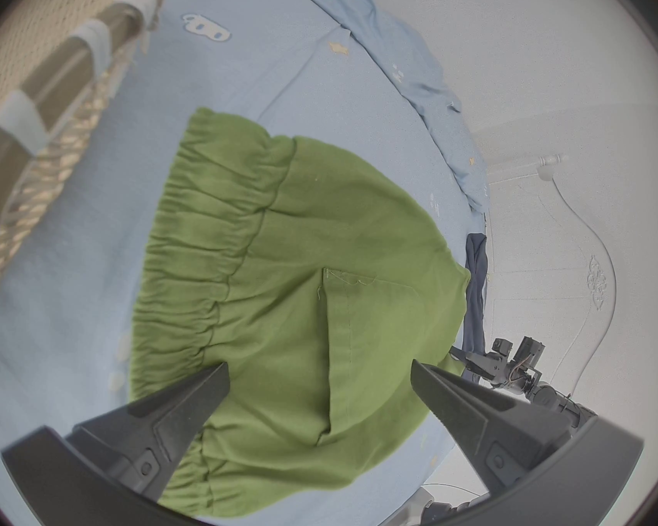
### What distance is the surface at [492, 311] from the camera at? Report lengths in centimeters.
75.9 cm

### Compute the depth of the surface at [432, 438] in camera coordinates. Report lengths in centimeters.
33.6 cm

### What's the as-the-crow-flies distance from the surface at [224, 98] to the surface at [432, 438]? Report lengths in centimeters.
65.0 cm

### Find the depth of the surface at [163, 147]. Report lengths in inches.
3.1 in

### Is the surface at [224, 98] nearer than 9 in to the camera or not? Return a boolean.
true

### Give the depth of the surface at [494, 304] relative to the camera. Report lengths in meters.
0.765 m

